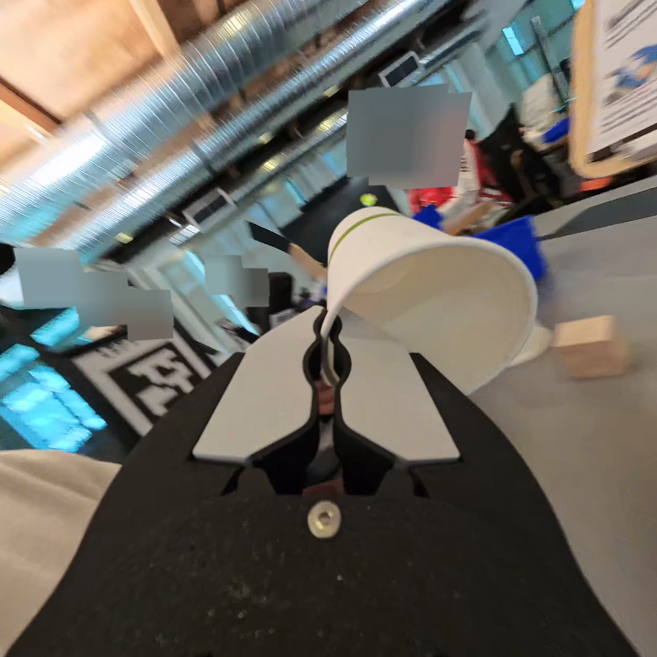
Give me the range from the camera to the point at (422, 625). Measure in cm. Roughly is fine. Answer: Around 4 centimetres.
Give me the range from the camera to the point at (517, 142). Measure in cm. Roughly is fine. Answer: Around 129 centimetres.
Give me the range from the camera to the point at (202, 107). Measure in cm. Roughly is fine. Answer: Around 246 centimetres.
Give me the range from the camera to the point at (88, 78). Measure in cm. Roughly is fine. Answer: Around 232 centimetres.
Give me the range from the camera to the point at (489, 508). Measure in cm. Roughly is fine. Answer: Around 5 centimetres.
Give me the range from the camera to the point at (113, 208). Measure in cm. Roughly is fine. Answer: Around 292 centimetres.
